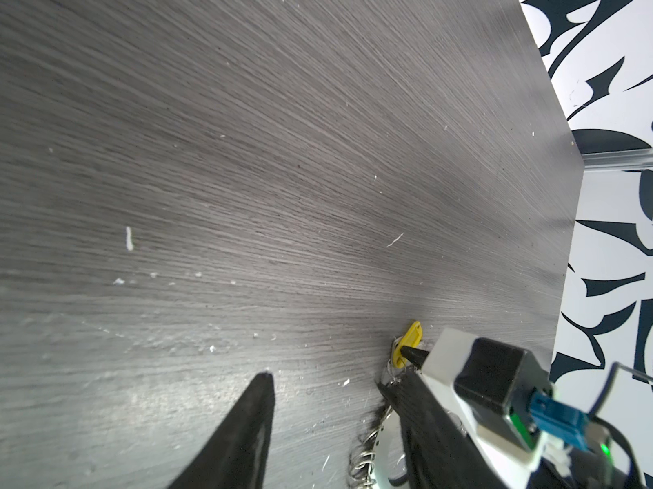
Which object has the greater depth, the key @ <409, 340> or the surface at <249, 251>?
the key @ <409, 340>
